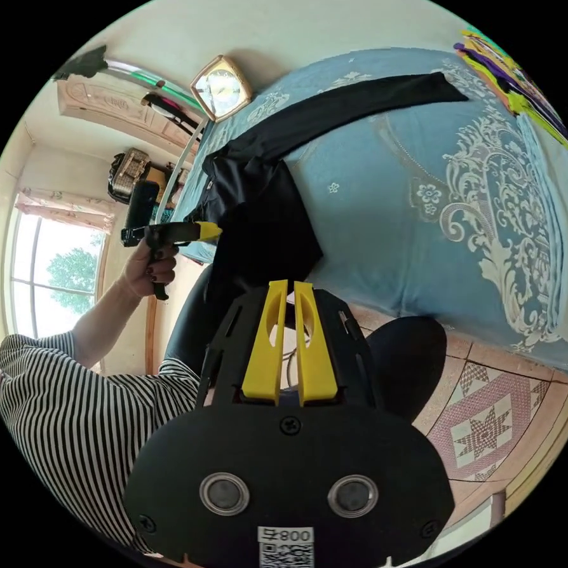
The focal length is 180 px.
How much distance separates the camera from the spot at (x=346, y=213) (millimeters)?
approximately 268 mm
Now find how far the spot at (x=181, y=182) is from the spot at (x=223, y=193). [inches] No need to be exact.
approximately 72 in
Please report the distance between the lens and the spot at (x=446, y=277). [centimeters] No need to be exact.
approximately 17 cm
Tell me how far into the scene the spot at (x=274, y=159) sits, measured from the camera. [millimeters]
approximately 408 mm
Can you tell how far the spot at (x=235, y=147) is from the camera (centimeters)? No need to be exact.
approximately 54 cm
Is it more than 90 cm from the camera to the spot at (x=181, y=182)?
yep
